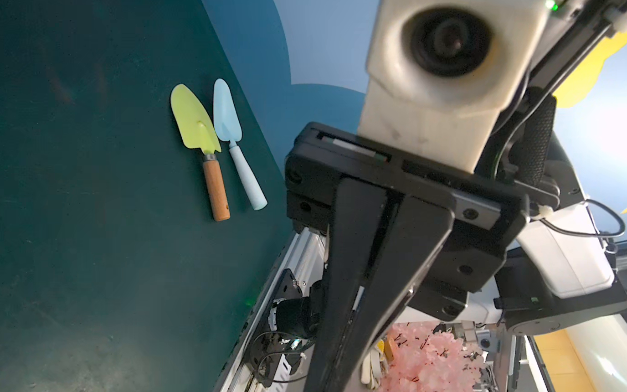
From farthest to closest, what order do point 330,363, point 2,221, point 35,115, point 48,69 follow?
point 48,69, point 35,115, point 2,221, point 330,363

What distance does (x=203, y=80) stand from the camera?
1.633 ft

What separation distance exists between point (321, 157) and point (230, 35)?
547 millimetres

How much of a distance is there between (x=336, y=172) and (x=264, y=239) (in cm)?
42.7

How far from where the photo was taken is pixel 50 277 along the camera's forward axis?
0.809 feet

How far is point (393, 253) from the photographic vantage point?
0.110m

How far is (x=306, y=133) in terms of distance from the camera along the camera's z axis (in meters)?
0.138

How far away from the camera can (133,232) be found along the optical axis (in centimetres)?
32.1

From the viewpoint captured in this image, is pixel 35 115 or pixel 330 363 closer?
pixel 330 363

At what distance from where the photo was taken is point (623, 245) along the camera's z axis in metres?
0.579

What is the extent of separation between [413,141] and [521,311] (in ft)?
1.135

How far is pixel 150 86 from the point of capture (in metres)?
0.397

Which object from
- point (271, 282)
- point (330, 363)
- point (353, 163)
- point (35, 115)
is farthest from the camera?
point (271, 282)

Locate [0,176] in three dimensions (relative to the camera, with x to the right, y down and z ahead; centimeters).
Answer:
(-23.7, -1.3, 23.9)

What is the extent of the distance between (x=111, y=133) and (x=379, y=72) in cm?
33.9

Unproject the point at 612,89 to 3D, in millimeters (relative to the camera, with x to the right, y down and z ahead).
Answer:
(466, -153, 489)

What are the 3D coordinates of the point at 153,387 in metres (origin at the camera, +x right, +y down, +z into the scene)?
(-0.160, 0.179, 0.292)

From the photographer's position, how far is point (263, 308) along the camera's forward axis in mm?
469

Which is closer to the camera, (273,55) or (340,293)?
(340,293)

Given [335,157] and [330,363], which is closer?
[330,363]

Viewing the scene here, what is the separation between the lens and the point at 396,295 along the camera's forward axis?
105 millimetres

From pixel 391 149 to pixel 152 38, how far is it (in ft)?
1.361

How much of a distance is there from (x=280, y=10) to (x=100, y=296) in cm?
49.8
